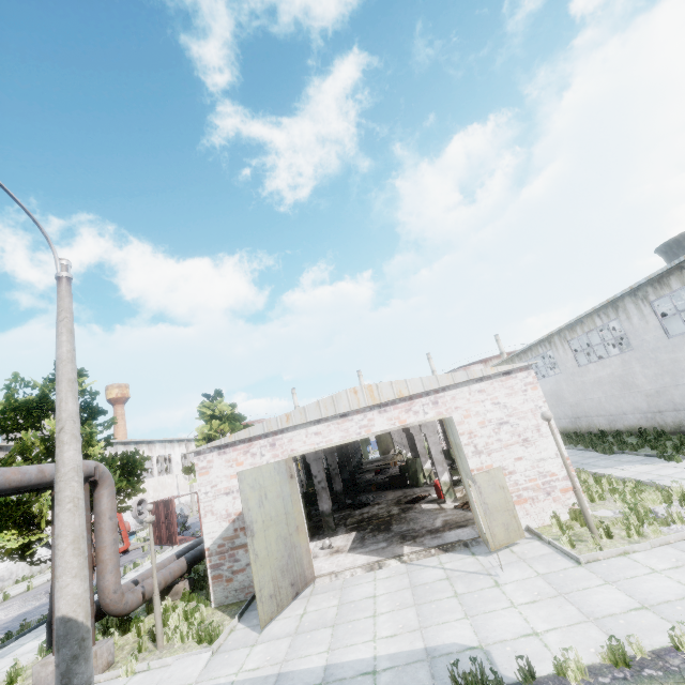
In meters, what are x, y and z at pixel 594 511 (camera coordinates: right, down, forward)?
(8.14, 5.44, 11.05)

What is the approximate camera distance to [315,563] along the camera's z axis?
12609 millimetres

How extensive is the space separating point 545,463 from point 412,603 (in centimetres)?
632

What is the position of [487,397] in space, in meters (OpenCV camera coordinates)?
(5.11, 1.94, 12.06)

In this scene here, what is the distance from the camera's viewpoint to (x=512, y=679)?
5305 mm

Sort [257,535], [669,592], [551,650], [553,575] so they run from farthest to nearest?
[257,535] > [553,575] > [669,592] > [551,650]

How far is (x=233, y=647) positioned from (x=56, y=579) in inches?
201

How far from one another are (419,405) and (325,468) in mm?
26344

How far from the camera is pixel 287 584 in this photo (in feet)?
32.5

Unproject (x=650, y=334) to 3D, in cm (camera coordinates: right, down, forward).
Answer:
(1662, -43, 1850)

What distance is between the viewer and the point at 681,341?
55.4ft

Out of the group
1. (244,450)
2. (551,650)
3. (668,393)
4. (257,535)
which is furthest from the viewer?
(668,393)

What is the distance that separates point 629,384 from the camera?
2084cm

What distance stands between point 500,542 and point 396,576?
315cm

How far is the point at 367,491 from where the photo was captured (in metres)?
25.3

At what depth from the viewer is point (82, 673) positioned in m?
5.18

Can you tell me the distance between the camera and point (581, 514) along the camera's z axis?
33.2 ft

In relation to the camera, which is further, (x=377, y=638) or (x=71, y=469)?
(x=377, y=638)

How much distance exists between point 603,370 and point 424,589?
21.2 metres

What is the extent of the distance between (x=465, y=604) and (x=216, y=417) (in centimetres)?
2104

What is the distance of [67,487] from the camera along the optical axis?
19.1 feet

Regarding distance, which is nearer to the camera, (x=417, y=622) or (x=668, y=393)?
(x=417, y=622)

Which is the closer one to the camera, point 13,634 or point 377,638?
point 377,638
